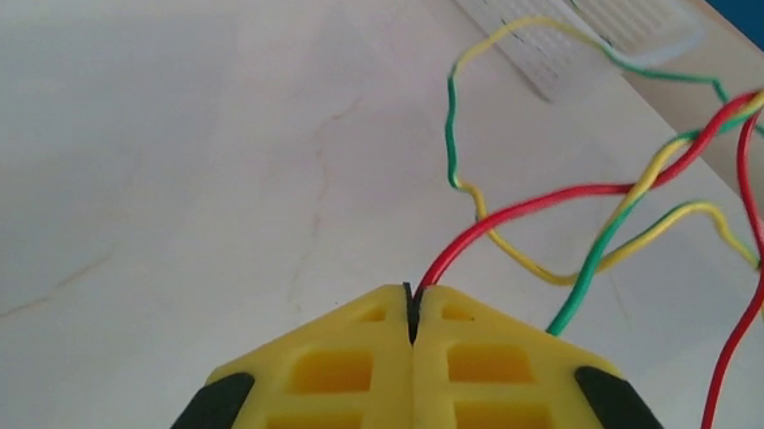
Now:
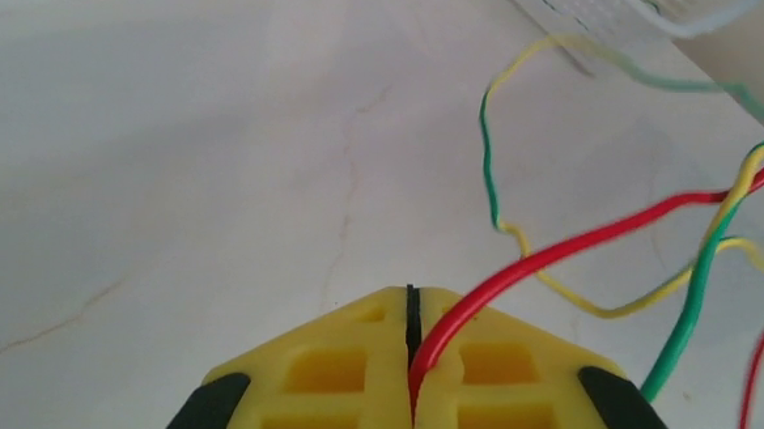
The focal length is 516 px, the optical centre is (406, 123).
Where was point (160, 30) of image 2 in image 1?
[142, 29]
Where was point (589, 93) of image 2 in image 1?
[546, 117]
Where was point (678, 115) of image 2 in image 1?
[625, 142]
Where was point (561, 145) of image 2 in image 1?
[519, 162]
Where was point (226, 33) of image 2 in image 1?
[207, 36]
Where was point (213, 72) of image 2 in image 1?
[193, 72]
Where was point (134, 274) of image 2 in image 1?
[108, 258]
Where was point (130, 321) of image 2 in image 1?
[103, 303]
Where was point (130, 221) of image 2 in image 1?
[106, 208]
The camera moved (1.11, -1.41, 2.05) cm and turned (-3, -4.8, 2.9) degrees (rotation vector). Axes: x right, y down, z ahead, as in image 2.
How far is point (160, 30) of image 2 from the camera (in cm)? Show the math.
In image 1: (142, 29)
Lens distortion: small
With the camera's turn undone = (142, 29) rotated by (3, 4.8, -2.9) degrees = (187, 17)
Shift in x = 187 - 160 = 27 px
Pixels from centre = 187 - 406 = -219 px
Depth = (focal length * move right - pixels from centre * move ahead) / shift = (516 * 1.11 - (-219) * 2.05) / 27 = (572.76 - (-448.95)) / 27 = 1021.71 / 27 = 37.8 cm
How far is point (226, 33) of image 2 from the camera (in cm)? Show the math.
In image 1: (207, 36)
Lens distortion: small
With the camera's turn undone = (207, 36) rotated by (3, 4.8, -2.9) degrees = (249, 20)
Shift in x = 249 - 226 = 23 px
Pixels from centre = 249 - 406 = -157 px
Depth = (focal length * move right - pixels from centre * move ahead) / shift = (516 * 1.11 - (-157) * 2.05) / 23 = (572.76 - (-321.85)) / 23 = 894.61 / 23 = 38.9 cm
